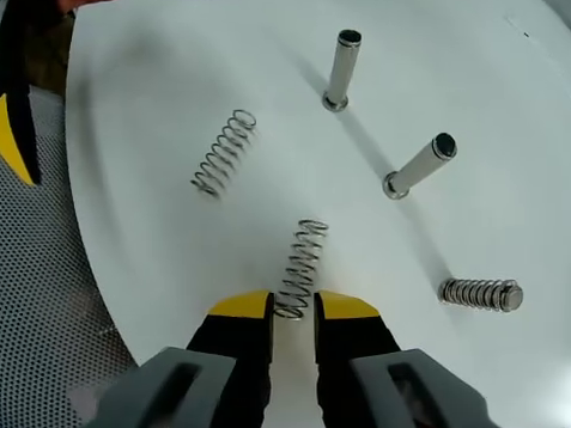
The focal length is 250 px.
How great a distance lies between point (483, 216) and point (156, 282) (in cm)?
20.9

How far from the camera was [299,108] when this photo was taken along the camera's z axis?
0.149 metres

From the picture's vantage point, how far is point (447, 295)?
0.120 meters

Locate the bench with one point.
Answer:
(515,80)

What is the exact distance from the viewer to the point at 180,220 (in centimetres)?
13.8

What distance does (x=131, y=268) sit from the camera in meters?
0.133

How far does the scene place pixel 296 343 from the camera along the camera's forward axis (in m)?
0.123

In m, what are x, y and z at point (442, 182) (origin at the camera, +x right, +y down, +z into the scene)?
(0.099, -0.017, 0.138)

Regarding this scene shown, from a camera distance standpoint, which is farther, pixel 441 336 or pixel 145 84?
pixel 145 84

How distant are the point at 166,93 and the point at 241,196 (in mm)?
100

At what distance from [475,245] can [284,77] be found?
0.562ft

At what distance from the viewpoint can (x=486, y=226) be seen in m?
0.131

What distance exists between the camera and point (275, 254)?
13.3 centimetres

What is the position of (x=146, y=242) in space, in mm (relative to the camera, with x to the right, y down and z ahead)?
(-83, 19, 136)

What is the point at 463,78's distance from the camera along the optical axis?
0.505ft

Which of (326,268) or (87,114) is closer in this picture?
(326,268)

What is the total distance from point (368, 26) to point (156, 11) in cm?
22.4
